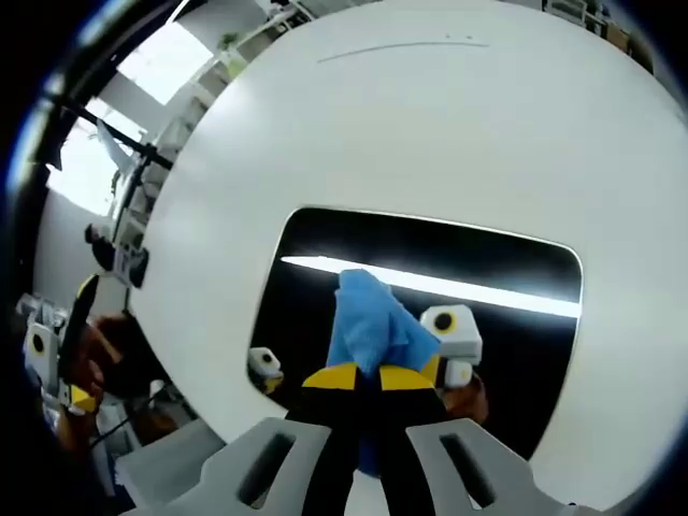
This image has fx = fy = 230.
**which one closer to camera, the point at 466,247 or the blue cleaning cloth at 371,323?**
That would be the blue cleaning cloth at 371,323.

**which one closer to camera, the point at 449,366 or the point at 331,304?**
That would be the point at 449,366.

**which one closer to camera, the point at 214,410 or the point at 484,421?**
That would be the point at 484,421.

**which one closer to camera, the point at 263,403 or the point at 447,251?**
That would be the point at 447,251.

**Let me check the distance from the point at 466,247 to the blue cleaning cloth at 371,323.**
Estimated: 7.5 cm.

